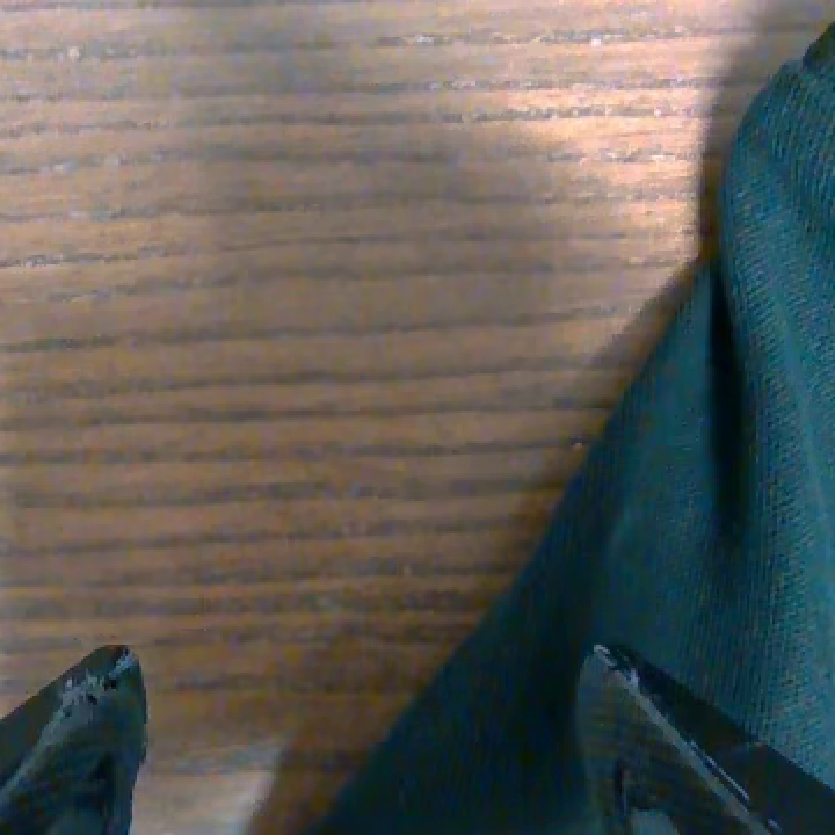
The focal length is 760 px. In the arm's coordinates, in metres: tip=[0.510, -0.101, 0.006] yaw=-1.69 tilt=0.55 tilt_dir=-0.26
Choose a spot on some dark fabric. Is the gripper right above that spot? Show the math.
Dark fabric: pixel (826, 534)
Going straight down, the gripper lands at: (352, 665)
Error right in the image ~ 0.068 m
Error up in the image ~ 0.019 m
Image right, in the arm's axes = (cos(yaw), sin(yaw)) = (cos(-1.69), sin(-1.69)) = (-0.119, -0.993)
Image up, in the arm's axes = (-sin(yaw), cos(yaw)) = (0.993, -0.119)
Move = error right * image right + error up * image up = 0.068 * (-0.119, -0.993) + 0.019 * (0.993, -0.119) = (0.011, -0.070) m
Target = tip + move = (0.510, -0.101) + (0.011, -0.070) = (0.521, -0.171) m
Distance to move = sqrt(0.011**2 + (-0.070)**2) = 0.071 m
Lined up (within 0.02 m)? 0.071 >= 0.02, so no
